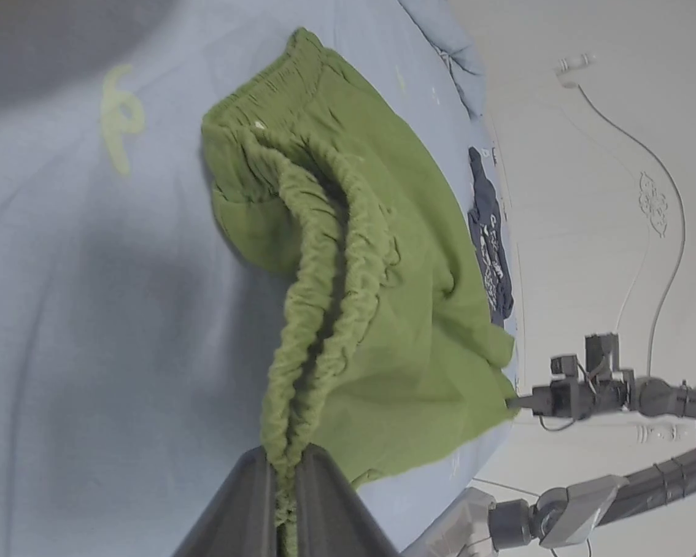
Please tell me the depth of point (x=239, y=154) as seen from the camera.
A: 13.1 centimeters
B: 18.5 centimeters
A
Please tell me the depth of point (x=536, y=334) as seen from the camera.
A: 60.0 centimeters
B: 98.7 centimeters
B
Please tell me the depth of point (x=201, y=59) as seen from the camera.
A: 14.2 centimeters
B: 21.9 centimeters
A
Please tell me the depth of point (x=49, y=446) as seen from the camera.
A: 6.8 centimeters
B: 13.8 centimeters
C: 1.6 centimeters
D: 3.3 centimeters
A
